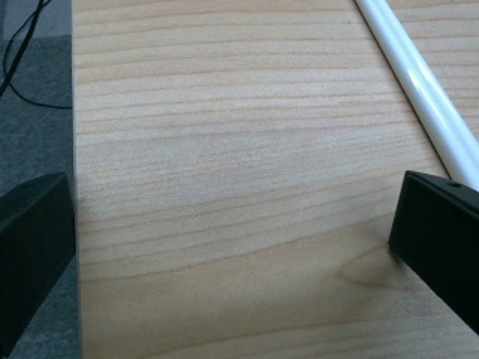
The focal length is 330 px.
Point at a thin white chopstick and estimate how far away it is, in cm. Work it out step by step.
Pixel: (472, 169)
Opposite edges: (420, 118), (449, 99)
Size in the image = √((449 - 420)² + (118 - 99)²) = 35 px
Actual size ≈ 1.1 cm
Depth = focal length × actual size / size in the image = 330 × 1.1 / 35 = 10.4 cm
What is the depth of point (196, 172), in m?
0.101
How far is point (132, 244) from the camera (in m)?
0.091
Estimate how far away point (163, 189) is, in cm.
9.8
